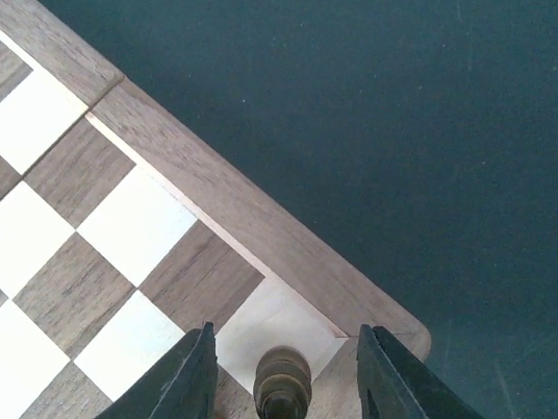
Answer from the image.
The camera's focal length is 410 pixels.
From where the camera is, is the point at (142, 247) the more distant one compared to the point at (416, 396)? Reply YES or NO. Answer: YES.
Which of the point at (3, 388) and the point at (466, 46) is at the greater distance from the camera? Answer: point at (466, 46)
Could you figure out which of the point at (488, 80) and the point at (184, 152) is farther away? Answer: point at (488, 80)
